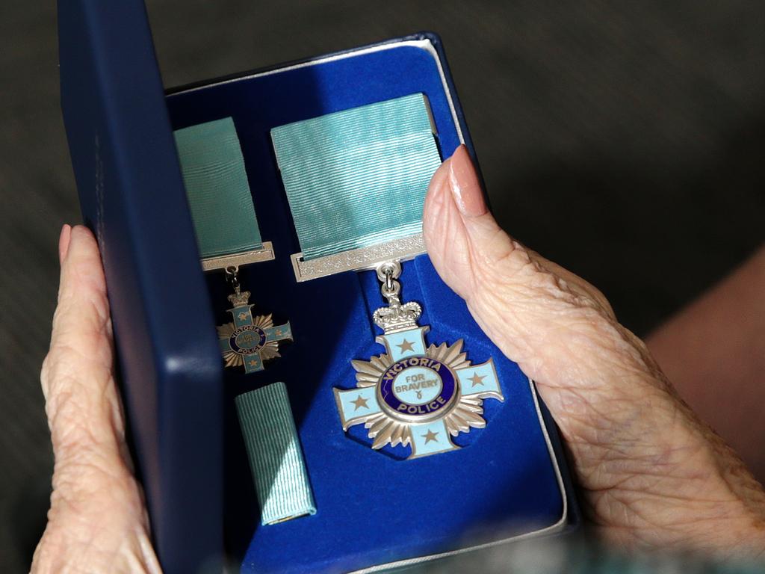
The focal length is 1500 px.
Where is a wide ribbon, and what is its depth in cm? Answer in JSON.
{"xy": [358, 173], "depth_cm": 37.9}
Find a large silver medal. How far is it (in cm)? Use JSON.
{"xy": [414, 383], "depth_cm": 35.8}
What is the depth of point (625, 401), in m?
0.354
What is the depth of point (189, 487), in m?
0.306
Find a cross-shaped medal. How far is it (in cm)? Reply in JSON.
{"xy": [250, 336], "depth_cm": 36.2}
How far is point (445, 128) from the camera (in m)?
0.386
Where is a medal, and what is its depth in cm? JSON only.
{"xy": [367, 232], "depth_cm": 37.4}
